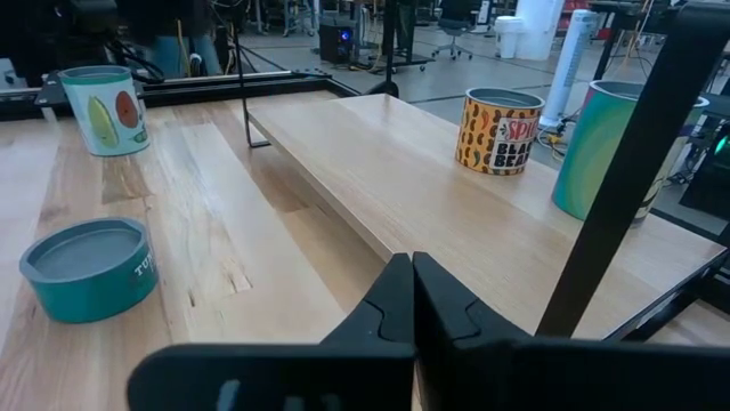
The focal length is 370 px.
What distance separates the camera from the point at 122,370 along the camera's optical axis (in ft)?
0.65

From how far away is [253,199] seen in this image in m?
0.36

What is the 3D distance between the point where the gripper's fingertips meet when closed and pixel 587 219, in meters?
0.06

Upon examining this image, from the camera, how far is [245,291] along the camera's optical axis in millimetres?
254

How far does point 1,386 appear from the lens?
18.9 centimetres

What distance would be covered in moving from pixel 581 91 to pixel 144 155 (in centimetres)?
386.7

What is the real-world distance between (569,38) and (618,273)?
11.472ft

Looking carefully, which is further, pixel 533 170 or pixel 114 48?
pixel 114 48

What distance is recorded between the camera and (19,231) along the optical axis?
0.30m

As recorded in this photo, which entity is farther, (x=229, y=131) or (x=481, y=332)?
(x=229, y=131)

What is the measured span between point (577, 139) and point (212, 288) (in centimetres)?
27.1

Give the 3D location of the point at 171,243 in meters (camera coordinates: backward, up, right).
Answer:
(-0.294, -0.027, -0.158)

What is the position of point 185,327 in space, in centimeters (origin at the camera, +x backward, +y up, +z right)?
(-22.6, -7.2, -11.3)

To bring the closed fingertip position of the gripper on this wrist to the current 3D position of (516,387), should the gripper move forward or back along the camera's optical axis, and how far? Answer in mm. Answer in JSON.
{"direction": "back", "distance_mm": 67}

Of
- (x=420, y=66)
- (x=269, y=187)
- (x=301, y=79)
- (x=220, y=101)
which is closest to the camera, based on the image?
(x=269, y=187)

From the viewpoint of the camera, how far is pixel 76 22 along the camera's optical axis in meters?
0.47

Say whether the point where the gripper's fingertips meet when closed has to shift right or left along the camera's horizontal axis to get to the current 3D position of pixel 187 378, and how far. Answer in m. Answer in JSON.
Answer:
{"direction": "left", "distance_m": 0.029}

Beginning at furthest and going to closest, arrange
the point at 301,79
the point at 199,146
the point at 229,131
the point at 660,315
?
the point at 301,79
the point at 229,131
the point at 199,146
the point at 660,315

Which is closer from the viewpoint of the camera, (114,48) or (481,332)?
(481,332)

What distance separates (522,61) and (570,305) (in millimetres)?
5700

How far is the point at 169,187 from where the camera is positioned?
36.8 cm

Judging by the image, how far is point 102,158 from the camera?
1.372 feet

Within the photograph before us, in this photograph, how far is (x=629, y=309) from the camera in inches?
7.69

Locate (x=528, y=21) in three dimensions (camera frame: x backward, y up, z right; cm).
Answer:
(-479.6, 244.6, 204.3)

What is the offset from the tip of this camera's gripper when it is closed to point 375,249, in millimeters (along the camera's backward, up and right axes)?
(-135, -7, -7)

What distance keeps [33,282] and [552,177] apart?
377 mm

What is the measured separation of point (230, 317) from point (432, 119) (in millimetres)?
329
